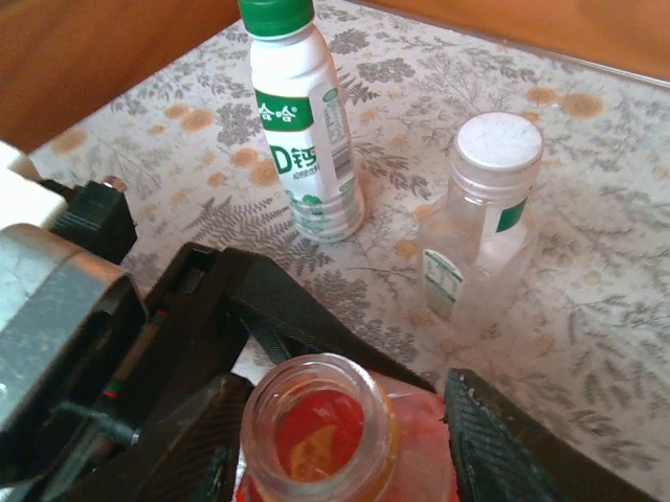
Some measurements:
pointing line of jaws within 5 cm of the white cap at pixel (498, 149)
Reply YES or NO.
NO
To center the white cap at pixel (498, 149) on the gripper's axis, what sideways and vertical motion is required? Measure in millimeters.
The in-plane displacement from the gripper axis to the white cap at pixel (498, 149) amounts to 70 mm right and 33 mm up.
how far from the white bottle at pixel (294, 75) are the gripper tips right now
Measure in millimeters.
198 mm.
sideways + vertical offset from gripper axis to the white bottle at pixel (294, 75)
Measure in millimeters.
The gripper should go 27 mm left and 58 mm up.
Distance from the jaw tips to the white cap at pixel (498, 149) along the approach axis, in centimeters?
Still 11.1 cm.
